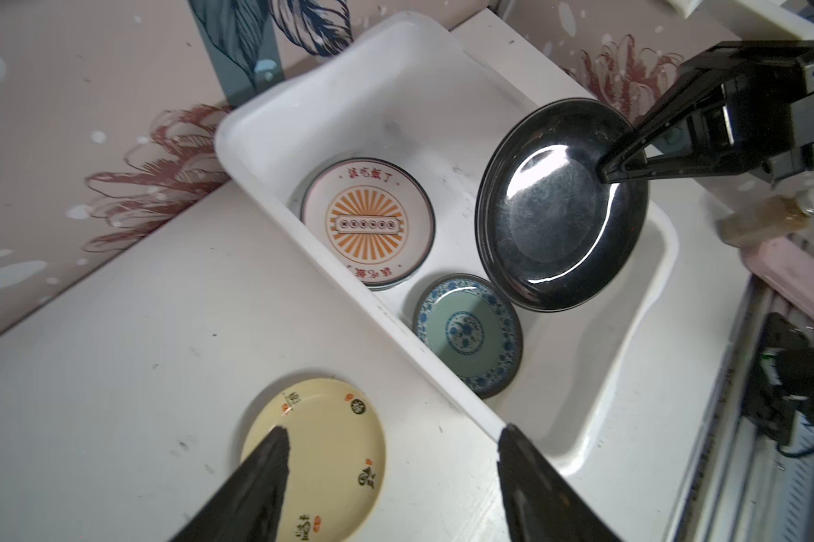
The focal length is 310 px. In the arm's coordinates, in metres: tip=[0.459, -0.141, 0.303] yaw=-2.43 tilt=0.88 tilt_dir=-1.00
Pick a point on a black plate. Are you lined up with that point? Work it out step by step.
Black plate: at (558, 224)
Going straight down, the gripper lands at: (347, 412)
Offset right in the picture ≈ 0.154 m
Offset up in the picture ≈ 0.134 m
Picture right, in the arm's axes = (cos(yaw), sin(yaw)) = (cos(-2.43), sin(-2.43)) = (-0.757, -0.653)
Picture up, in the arm's axes = (-sin(yaw), cos(yaw)) = (0.653, -0.757)
Move = offset right × picture right + offset up × picture up = 0.154 × (-0.757, -0.653) + 0.134 × (0.653, -0.757) = (-0.029, -0.202) m
New position = tip + move = (0.459, -0.141) + (-0.029, -0.202) = (0.430, -0.343) m
Distance to move = √((-0.029)² + (-0.202)²) = 0.204 m
Lined up (within 0.02 m)? 0.204 ≥ 0.02, so no
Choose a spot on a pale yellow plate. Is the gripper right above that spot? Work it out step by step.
Pale yellow plate: at (326, 414)
Going straight down, the gripper lands at: (347, 412)
Offset right in the picture ≈ -0.024 m
Offset up in the picture ≈ -0.002 m
Picture right, in the arm's axes = (cos(yaw), sin(yaw)) = (cos(-2.43), sin(-2.43)) = (-0.757, -0.653)
Picture up, in the arm's axes = (-sin(yaw), cos(yaw)) = (0.653, -0.757)
Move = offset right × picture right + offset up × picture up = -0.024 × (-0.757, -0.653) + (-0.002) × (0.653, -0.757) = (0.017, 0.017) m
New position = tip + move = (0.459, -0.141) + (0.017, 0.017) = (0.476, -0.124) m
Distance to move = √(0.017² + 0.017²) = 0.024 m
Lined up (within 0.02 m)? 0.024 ≥ 0.02, so no
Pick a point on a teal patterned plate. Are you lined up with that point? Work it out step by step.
Teal patterned plate: at (465, 322)
Going straight down, the gripper lands at: (347, 412)
Offset right in the picture ≈ 0.153 m
Offset up in the picture ≈ 0.103 m
Picture right, in the arm's axes = (cos(yaw), sin(yaw)) = (cos(-2.43), sin(-2.43)) = (-0.757, -0.653)
Picture up, in the arm's axes = (-sin(yaw), cos(yaw)) = (0.653, -0.757)
Move = offset right × picture right + offset up × picture up = 0.153 × (-0.757, -0.653) + 0.103 × (0.653, -0.757) = (-0.049, -0.178) m
New position = tip + move = (0.459, -0.141) + (-0.049, -0.178) = (0.410, -0.319) m
Distance to move = √((-0.049)² + (-0.178)²) = 0.185 m
Lined up (within 0.02 m)? 0.185 ≥ 0.02, so no
